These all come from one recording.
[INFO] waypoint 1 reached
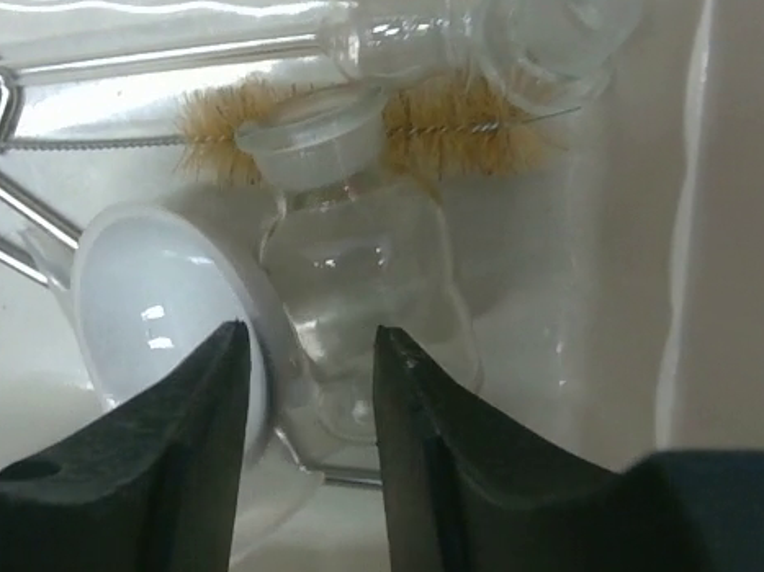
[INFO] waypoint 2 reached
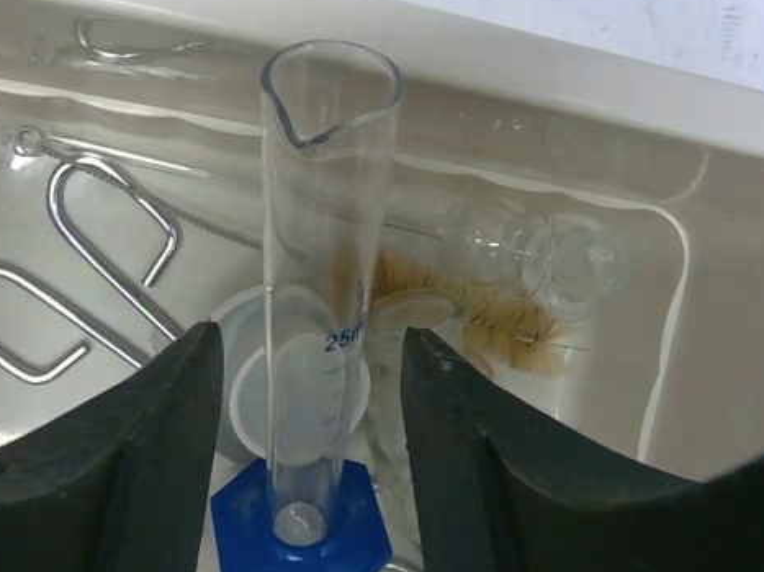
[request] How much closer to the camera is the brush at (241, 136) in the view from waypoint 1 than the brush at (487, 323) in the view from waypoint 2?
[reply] 9.4 cm.
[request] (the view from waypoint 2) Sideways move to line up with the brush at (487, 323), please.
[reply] 6.3 cm right.
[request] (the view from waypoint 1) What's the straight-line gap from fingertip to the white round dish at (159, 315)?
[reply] 3.5 cm.
